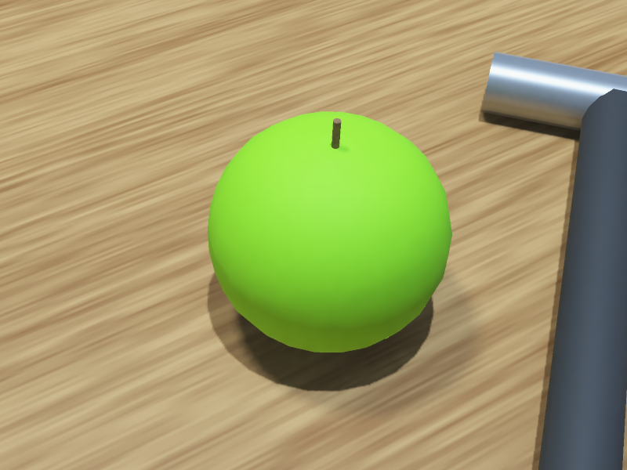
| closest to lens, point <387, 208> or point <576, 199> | point <387, 208> |
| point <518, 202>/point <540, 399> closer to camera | point <540, 399> |
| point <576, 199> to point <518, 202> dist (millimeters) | 29 |
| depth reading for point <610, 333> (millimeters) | 323 |
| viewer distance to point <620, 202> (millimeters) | 368 |
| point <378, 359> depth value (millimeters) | 344 |
